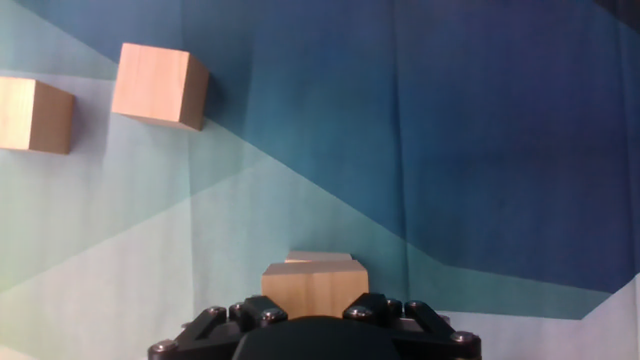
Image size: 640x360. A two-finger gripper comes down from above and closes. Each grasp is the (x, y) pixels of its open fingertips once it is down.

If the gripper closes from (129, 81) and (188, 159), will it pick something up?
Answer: No

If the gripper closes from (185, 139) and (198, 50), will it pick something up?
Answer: Yes

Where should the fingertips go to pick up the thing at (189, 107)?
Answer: [[157, 137], [170, 44]]

